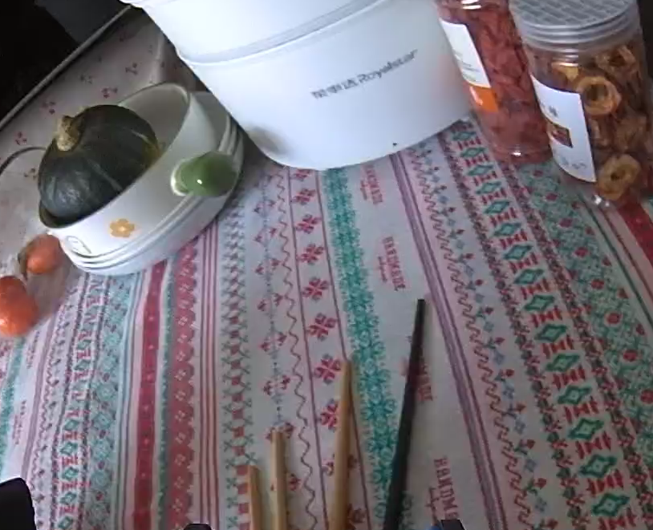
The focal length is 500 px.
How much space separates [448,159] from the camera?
1.236 ft

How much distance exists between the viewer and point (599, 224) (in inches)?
11.70

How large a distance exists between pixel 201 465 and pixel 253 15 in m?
0.252

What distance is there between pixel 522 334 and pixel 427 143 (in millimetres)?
167

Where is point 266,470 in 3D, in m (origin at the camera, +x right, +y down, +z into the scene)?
(-0.031, 0.106, 0.293)

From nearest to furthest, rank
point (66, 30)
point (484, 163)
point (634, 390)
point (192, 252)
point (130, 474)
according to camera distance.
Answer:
1. point (634, 390)
2. point (130, 474)
3. point (484, 163)
4. point (192, 252)
5. point (66, 30)

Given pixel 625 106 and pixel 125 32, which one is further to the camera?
pixel 125 32

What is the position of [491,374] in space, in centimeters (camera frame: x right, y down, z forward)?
(7.9, 5.1, 27.2)

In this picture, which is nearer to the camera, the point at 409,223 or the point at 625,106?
the point at 625,106

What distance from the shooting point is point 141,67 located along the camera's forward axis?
24.60 inches

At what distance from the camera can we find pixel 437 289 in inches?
12.48

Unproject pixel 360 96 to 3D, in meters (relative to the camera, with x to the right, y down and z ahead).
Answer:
(0.020, -0.102, 0.348)

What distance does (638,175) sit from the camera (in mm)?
281

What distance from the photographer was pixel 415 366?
0.958ft

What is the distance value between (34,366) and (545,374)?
0.396 metres

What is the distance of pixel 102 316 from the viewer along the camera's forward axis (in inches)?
17.48

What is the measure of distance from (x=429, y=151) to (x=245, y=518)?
25.6 cm

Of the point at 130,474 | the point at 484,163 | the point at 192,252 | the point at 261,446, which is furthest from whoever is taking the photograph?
the point at 192,252

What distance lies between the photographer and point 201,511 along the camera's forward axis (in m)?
0.293

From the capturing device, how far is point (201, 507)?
295 millimetres

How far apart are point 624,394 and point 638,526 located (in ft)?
0.197

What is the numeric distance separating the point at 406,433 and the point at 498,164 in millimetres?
181

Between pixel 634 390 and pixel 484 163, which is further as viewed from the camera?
pixel 484 163
